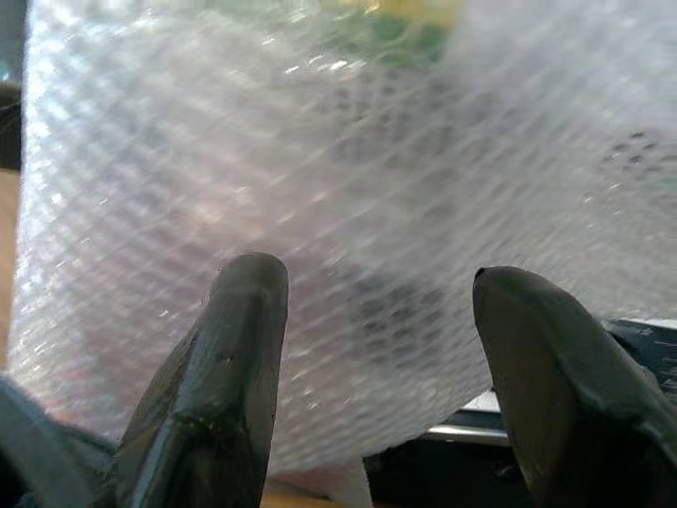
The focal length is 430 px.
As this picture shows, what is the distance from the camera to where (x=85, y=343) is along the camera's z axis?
0.149 metres

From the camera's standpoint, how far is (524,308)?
7.7cm

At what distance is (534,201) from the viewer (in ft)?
0.458

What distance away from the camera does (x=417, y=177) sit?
0.370 ft

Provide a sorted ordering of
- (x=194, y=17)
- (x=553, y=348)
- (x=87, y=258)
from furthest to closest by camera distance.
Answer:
(x=87, y=258), (x=194, y=17), (x=553, y=348)

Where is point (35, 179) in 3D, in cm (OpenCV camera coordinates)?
(-9.0, -2.1, 12.5)

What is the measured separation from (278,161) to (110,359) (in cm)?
10.2

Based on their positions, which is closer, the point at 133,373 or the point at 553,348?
the point at 553,348

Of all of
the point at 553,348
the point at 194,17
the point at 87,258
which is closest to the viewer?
the point at 553,348

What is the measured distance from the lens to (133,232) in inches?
4.82

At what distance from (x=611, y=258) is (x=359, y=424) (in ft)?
0.416

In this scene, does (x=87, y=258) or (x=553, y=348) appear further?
(x=87, y=258)

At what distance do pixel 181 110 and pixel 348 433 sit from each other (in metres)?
0.129

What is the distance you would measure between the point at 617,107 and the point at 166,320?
6.18 inches

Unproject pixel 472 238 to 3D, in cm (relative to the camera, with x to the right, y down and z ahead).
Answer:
(3.9, -0.4, 13.0)

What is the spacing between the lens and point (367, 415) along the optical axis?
0.163 m

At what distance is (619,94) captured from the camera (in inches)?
5.11

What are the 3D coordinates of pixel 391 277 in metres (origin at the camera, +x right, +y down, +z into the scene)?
(0.015, 0.008, 0.128)

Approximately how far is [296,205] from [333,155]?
0.017 m

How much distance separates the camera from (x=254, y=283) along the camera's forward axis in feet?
0.254

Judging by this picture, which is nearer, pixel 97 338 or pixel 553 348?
pixel 553 348

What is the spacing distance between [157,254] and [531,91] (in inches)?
4.39

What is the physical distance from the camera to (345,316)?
0.450ft
